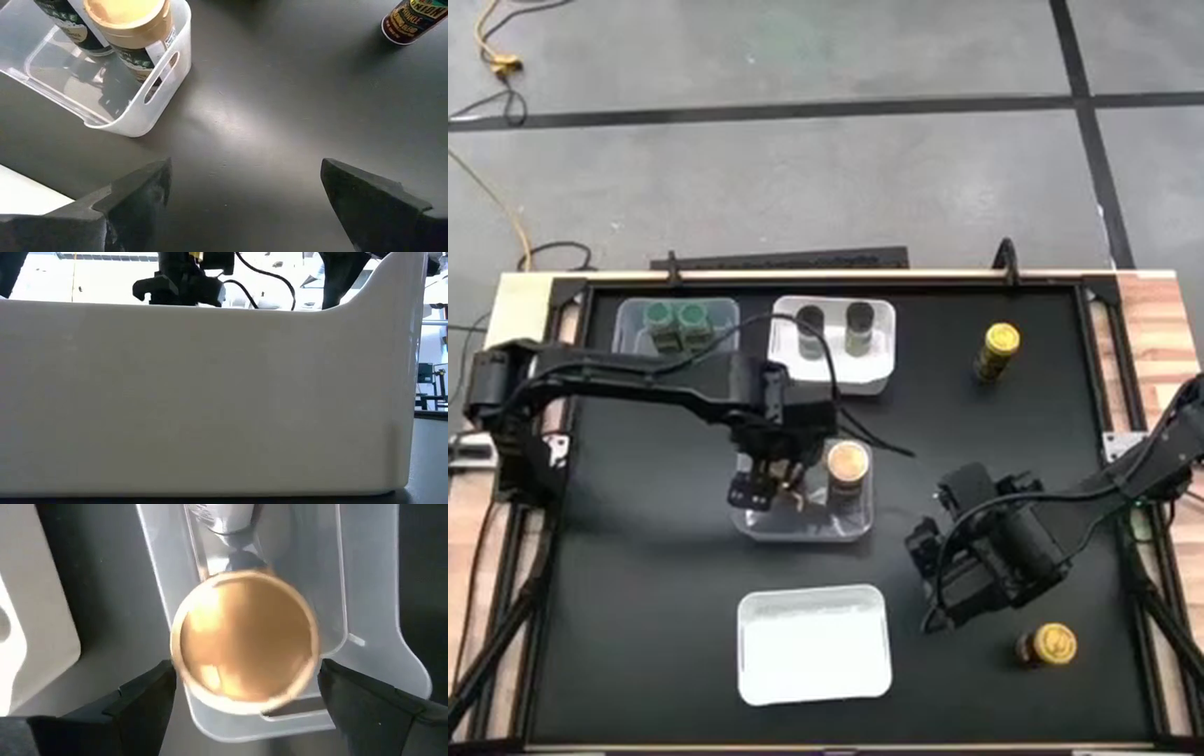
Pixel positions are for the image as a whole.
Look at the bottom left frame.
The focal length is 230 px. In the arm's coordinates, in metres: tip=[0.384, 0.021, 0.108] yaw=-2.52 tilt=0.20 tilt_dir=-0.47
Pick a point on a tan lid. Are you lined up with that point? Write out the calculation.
Tan lid: pixel (244, 641)
Spot straight below the gripper: (247, 671)
Gap right in the picture ≈ -0.001 m
Gap up in the picture ≈ 0.018 m
Picture right, in the arm's axes = (cos(yaw), sin(yaw)) = (cos(-2.52), sin(-2.52)) = (-0.813, -0.582)
Picture up, in the arm's axes = (-sin(yaw), cos(yaw)) = (0.582, -0.813)
Move = gap right · picture right + gap up · picture up = -0.001 · (-0.813, -0.582) + 0.018 · (0.582, -0.813) = (0.011, -0.014) m
Goal = tip + move = (0.384, 0.021) + (0.011, -0.014) = (0.395, 0.007) m
Length of the move = √(0.011² + (-0.014)²) = 0.018 m
Lined up (within 0.02 m)? 0.018 < 0.02, so yes
